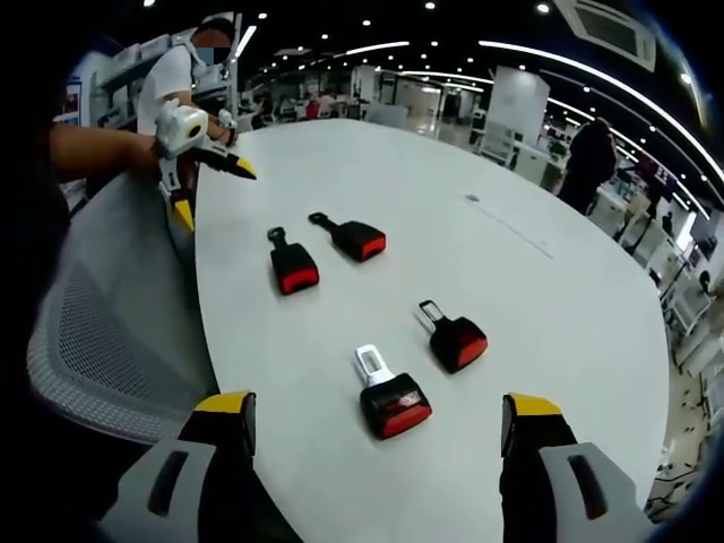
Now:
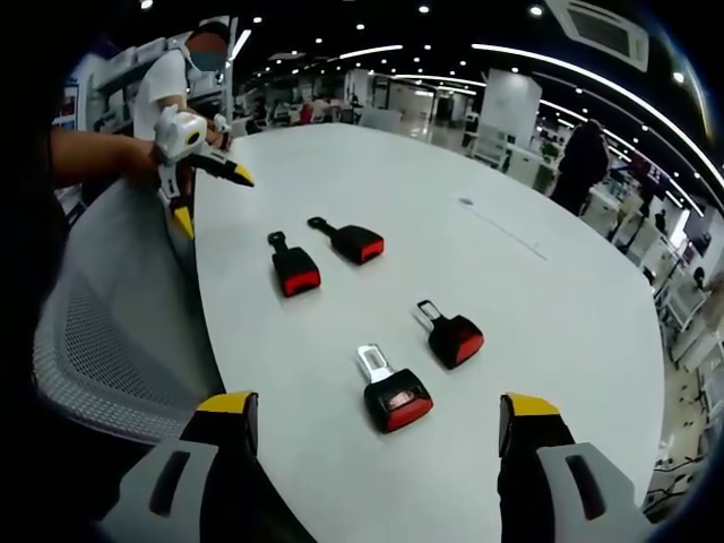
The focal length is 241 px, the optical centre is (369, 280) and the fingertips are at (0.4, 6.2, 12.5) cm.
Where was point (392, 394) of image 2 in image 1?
[389, 399]
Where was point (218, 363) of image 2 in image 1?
[214, 364]
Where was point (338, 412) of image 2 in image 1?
[336, 415]
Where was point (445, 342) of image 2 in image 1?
[447, 345]
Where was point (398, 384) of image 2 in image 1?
[396, 388]
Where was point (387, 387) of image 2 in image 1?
[384, 391]
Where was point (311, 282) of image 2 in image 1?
[310, 279]
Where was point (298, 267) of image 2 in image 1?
[296, 264]
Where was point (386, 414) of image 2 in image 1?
[382, 420]
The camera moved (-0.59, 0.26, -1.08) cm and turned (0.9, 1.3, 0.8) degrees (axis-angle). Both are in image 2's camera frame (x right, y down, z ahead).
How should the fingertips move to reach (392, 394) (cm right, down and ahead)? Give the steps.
Same point in image 1: (389, 399)
Lens distortion: small
With the camera's turn undone = (389, 399) rotated by (-0.9, -1.3, -0.8) degrees = (385, 403)
Disparity in y = 403 − 394 = 9 px, too small to triangulate
Depth ≈ 18.8 cm
Right of the camera ≈ 1.9 cm
Down from the camera ≈ 9.6 cm
From the fingertips = (right, down, depth) − fingertips = (1.9, 9.6, 18.8) − (0.4, 6.2, 12.5) = (1.5, 3.4, 6.3) cm
Between the fingers? no
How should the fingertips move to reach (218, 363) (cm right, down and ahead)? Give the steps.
Same point in image 1: (214, 364)
Lens distortion: too large to triangulate
Depth ≈ 21.5 cm
Right of the camera ≈ -16.5 cm
Down from the camera ≈ 9.1 cm
From the fingertips = (right, down, depth) − fingertips = (-16.5, 9.1, 21.5) − (0.4, 6.2, 12.5) = (-16.9, 2.9, 9.0) cm
Between the fingers? no
